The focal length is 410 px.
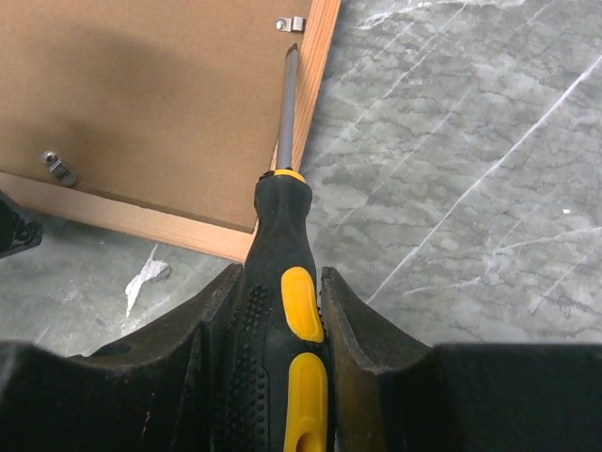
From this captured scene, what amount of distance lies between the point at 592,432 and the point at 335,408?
7.9 centimetres

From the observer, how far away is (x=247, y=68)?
0.22 metres

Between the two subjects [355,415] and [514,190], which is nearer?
[355,415]

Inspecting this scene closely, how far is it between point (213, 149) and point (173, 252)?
6.1 cm

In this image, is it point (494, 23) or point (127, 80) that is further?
point (494, 23)

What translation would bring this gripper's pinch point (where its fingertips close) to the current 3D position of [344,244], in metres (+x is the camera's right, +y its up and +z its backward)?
(0.031, 0.008, -0.081)

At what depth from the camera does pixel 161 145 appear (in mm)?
216

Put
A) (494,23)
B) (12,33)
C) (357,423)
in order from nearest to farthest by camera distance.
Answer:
(357,423) < (12,33) < (494,23)

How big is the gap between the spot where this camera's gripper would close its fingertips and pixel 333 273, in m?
0.02

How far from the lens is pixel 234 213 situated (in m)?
0.22

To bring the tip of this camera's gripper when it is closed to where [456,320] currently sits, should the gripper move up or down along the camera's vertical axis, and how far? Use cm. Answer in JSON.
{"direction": "down", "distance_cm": 3.6}

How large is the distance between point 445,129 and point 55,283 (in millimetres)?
234

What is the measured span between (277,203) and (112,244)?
13.6 centimetres

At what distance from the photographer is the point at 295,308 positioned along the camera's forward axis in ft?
0.35

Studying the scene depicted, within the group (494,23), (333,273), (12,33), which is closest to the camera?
(333,273)

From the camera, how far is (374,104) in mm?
234

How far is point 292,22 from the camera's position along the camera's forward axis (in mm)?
221

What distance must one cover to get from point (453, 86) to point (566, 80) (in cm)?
7.0

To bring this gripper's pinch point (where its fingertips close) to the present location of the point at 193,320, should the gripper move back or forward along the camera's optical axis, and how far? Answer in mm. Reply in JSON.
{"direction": "back", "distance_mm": 56}

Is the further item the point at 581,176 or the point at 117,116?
the point at 581,176

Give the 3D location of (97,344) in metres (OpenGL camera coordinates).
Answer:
(-0.111, -0.064, -0.220)

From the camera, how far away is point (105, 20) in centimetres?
21.5

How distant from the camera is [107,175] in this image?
214 millimetres

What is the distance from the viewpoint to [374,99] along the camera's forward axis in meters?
0.23

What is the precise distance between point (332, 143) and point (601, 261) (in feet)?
0.57

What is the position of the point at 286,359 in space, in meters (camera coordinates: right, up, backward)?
(-0.004, -0.032, -0.098)

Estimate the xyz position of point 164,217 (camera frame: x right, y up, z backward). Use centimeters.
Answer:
(-7.1, 0.4, -21.1)
